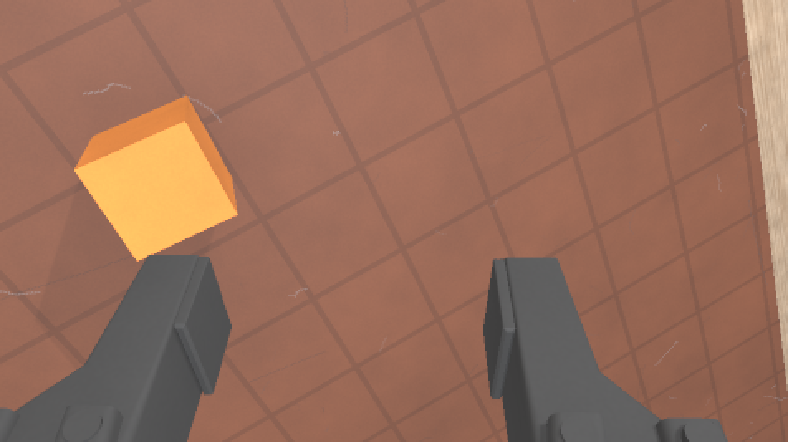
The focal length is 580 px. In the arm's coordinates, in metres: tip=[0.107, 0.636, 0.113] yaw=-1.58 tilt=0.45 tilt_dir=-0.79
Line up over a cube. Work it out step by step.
Cube: pixel (158, 177)
Going straight down, the gripper lands at: (273, 115)
Gap right in the picture ≈ -0.040 m
Gap up in the picture ≈ -0.007 m
Picture right, in the arm's axes = (cos(yaw), sin(yaw)) = (cos(-1.58), sin(-1.58)) = (-0.009, -1.000)
Picture up, in the arm's axes = (-sin(yaw), cos(yaw)) = (1.000, -0.009)
Move = gap right * picture right + gap up * picture up = -0.040 * (-0.009, -1.000) + (-0.007) * (1.000, -0.009) = (-0.007, 0.040) m
New position = tip + move = (0.107, 0.636) + (-0.007, 0.040) = (0.100, 0.676) m
Length of the move = sqrt((-0.007)^2 + 0.040^2) = 0.041 m
Lined up before the move (within 0.02 m)? 0.041 >= 0.02, so no
